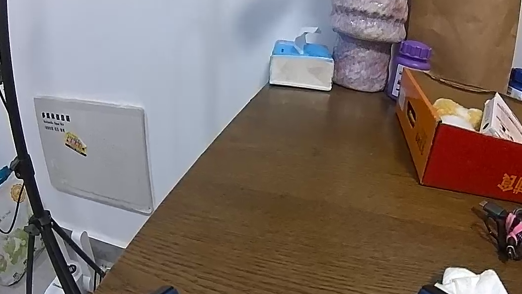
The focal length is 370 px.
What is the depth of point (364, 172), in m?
0.38
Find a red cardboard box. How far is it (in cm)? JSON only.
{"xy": [454, 158], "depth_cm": 34.8}
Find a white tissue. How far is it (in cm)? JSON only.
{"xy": [484, 290], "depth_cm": 22.8}
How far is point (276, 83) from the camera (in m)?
0.59
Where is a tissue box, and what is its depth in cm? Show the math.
Pixel: (299, 63)
Endpoints: (271, 55), (333, 62)
Size in pixels = sqrt((333 - 271)**2 + (62 - 55)**2) = 62 px
Real size ~ 10.1 cm
Depth = focal length * real size / size in pixels = 370 * 10.1 / 62 = 60.3 cm
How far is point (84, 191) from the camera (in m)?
1.05
